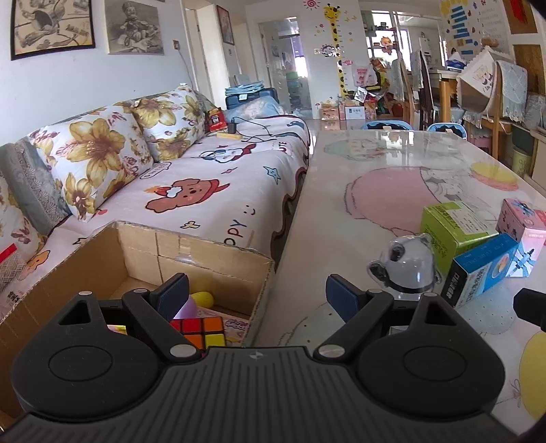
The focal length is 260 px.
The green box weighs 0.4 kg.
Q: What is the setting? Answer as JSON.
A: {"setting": "home interior"}
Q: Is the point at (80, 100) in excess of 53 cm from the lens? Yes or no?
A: Yes
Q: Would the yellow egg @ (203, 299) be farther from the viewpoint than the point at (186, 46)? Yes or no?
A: No
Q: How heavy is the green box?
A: The green box weighs 0.4 kg.
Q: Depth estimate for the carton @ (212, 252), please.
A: About 22.8 cm
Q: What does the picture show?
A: A robot gripper's black fingers reach into a home interior with patterned cushions, an open box of colourful items and some small packages.
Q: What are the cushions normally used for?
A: They are used to make sitting or leaning more comfortable.
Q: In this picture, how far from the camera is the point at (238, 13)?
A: About 280.7 cm
